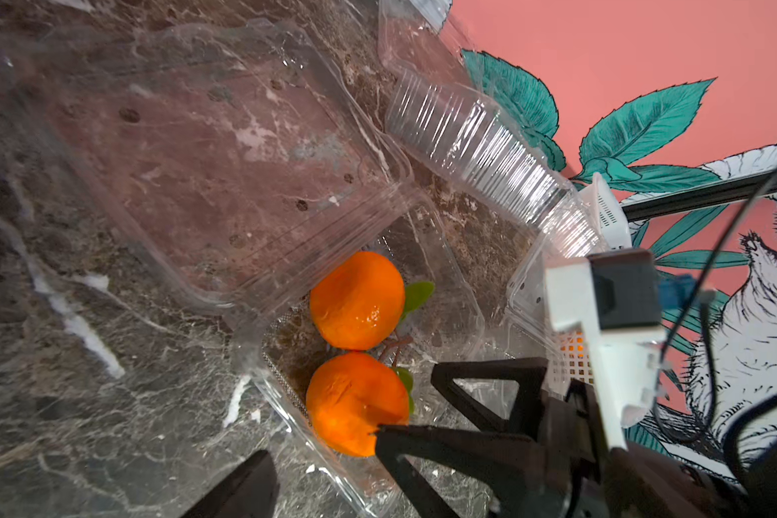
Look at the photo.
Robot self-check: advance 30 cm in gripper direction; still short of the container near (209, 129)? no
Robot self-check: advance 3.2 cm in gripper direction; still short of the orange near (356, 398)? yes
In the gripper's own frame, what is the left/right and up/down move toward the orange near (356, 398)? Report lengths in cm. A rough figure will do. left 4, down 5
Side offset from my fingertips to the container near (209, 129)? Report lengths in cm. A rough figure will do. left 13
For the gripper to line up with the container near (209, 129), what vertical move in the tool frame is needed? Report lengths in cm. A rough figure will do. up 7
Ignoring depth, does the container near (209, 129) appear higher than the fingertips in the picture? yes
